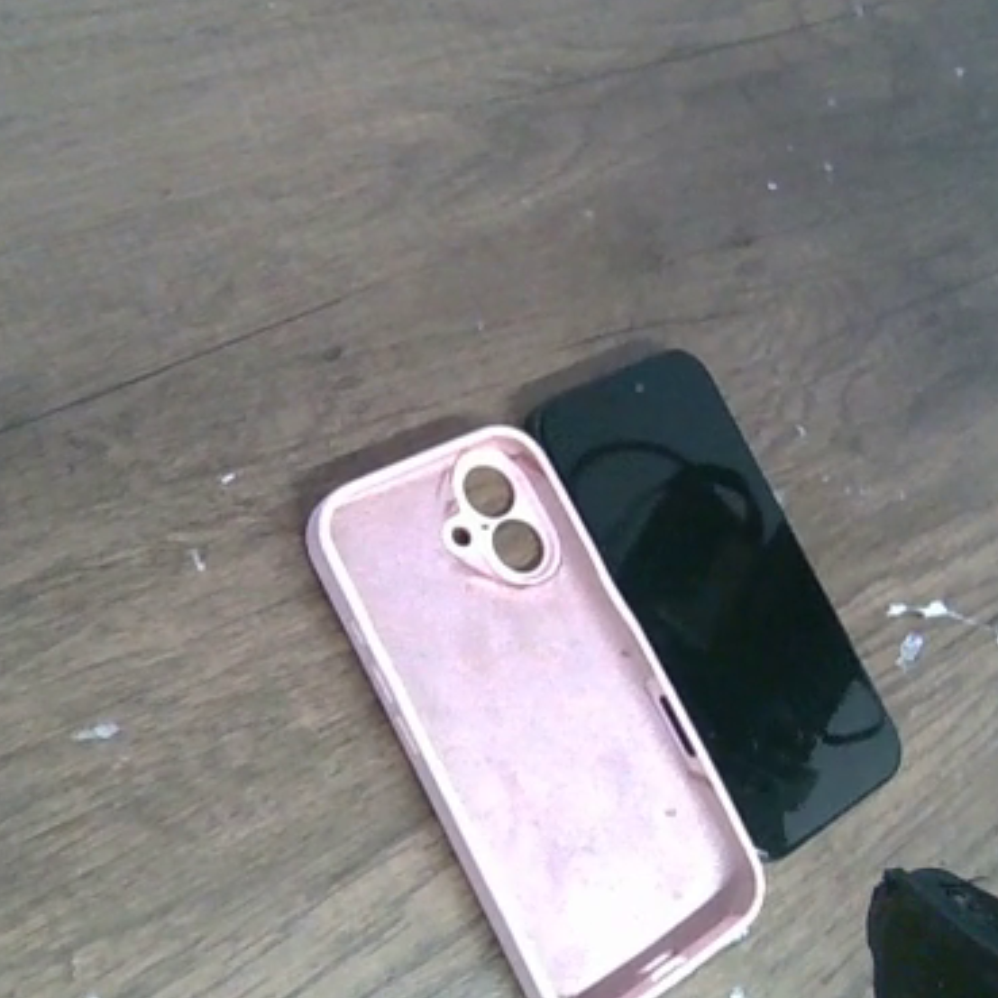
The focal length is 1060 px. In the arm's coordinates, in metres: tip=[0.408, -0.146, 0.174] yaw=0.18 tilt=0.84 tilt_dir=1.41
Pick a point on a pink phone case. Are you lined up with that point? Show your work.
Pink phone case: at (582, 807)
Where the gripper would land if lowered vertically: (125, 935)
Error right in the picture: about 0.119 m
Error up in the picture: about 0.031 m
Picture right, in the arm's axes = (cos(yaw), sin(yaw)) = (cos(0.18), sin(0.18)) = (0.984, 0.179)
Picture up, in the arm's axes = (-sin(yaw), cos(yaw)) = (-0.179, 0.984)
Move = error right * picture right + error up * picture up = 0.119 * (0.984, 0.179) + 0.031 * (-0.179, 0.984) = (0.112, 0.052) m
Goal = tip + move = (0.408, -0.146) + (0.112, 0.052) = (0.520, -0.094) m
Length of the move = sqrt(0.112^2 + 0.052^2) = 0.123 m
Lined up (within 0.02 m)? 0.123 >= 0.02, so no
